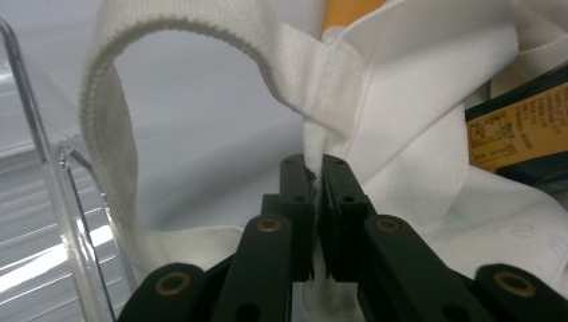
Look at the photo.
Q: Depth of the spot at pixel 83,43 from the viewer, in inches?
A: 6.0
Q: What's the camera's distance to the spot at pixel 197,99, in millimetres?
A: 160
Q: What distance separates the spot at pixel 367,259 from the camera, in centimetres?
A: 6.9
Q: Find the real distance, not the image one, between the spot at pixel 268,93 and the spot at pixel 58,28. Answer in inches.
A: 4.6
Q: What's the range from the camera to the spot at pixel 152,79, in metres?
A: 0.157
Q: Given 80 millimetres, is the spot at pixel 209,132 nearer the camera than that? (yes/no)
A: No.
